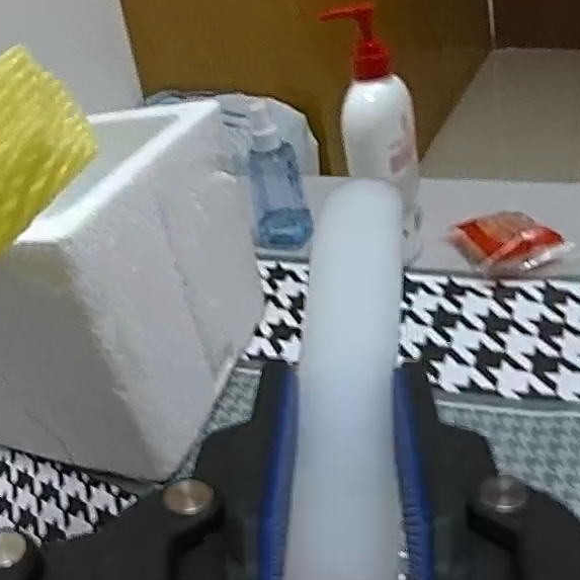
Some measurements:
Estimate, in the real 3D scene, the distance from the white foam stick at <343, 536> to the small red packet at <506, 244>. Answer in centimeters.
Around 36.2 cm
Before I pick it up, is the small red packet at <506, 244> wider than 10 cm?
No
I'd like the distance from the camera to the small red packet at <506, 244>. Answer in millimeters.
Around 445 mm
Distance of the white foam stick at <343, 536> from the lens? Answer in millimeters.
Around 105 mm
